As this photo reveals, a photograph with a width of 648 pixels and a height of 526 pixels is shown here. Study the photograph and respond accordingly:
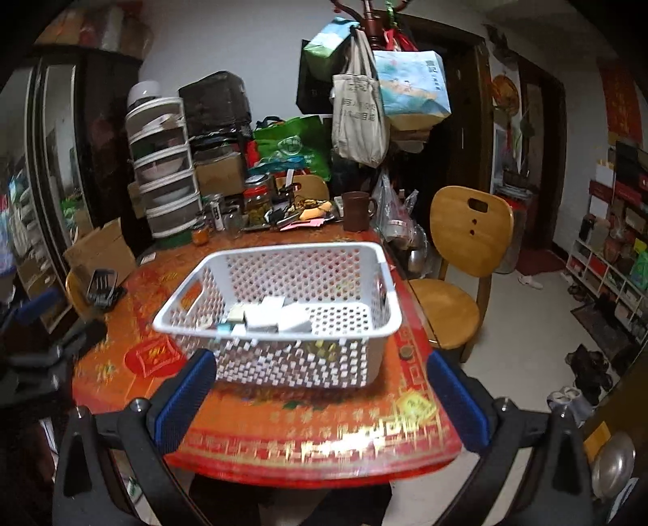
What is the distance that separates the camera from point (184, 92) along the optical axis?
937mm

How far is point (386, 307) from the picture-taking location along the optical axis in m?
0.289

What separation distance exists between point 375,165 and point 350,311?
72.1 cm

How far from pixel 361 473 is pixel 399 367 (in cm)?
16.6

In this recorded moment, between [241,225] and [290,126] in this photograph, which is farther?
[290,126]

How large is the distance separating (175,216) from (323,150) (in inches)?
34.14

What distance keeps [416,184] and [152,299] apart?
3.940 feet

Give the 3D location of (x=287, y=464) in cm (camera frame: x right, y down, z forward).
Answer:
(-4.0, 22.2, 23.3)

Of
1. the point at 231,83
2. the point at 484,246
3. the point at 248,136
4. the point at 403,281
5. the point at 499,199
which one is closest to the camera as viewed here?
the point at 403,281

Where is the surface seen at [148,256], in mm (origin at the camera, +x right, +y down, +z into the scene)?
(-690, -85, 822)

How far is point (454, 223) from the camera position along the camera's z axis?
94.6 centimetres

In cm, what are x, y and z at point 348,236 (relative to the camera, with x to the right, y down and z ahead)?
(8.6, -13.0, 76.1)

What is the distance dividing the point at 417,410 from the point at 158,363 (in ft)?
1.450

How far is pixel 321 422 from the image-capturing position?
0.280 metres

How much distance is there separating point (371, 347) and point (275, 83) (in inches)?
67.65

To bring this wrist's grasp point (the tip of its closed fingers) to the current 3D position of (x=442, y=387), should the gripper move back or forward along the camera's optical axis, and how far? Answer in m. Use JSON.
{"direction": "back", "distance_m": 0.041}

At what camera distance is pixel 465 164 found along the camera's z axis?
5.877 feet

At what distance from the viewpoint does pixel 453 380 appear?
0.079 metres

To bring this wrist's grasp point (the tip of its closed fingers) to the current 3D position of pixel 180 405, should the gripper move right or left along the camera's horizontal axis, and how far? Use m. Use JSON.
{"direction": "left", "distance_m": 0.051}

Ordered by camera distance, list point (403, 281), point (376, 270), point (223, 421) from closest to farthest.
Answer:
point (223, 421)
point (376, 270)
point (403, 281)

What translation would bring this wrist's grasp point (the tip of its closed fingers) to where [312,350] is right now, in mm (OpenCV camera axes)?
(-10, 40, 127)

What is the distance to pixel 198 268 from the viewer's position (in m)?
0.393

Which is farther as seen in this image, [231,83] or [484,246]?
[231,83]

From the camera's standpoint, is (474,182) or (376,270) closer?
(376,270)

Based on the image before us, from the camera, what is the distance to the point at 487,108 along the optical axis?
135.1cm

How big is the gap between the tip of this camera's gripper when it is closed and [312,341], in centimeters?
12.1

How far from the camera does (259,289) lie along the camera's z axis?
1.535ft
